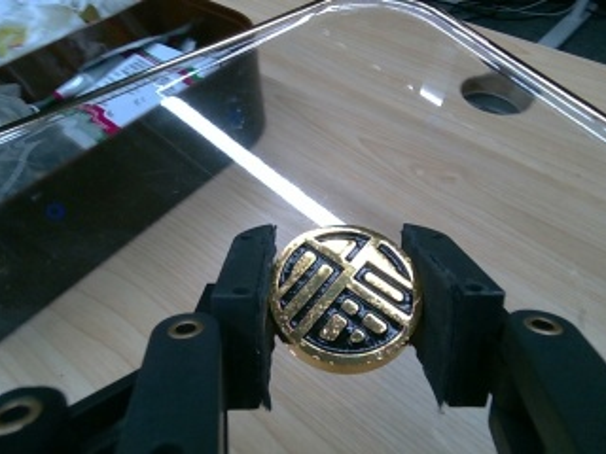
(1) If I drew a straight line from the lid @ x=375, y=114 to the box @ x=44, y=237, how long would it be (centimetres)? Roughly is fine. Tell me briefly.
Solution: Estimated: 21 centimeters.
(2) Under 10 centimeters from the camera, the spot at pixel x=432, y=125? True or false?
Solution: False.
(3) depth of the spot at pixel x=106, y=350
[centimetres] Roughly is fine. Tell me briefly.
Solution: Roughly 19 centimeters from the viewpoint.
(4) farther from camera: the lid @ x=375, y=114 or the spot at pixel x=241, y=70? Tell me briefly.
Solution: The more distant is the lid @ x=375, y=114.
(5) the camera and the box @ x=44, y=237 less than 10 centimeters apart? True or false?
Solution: False.
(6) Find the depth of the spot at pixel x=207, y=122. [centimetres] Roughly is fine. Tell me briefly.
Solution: That's 23 centimeters.
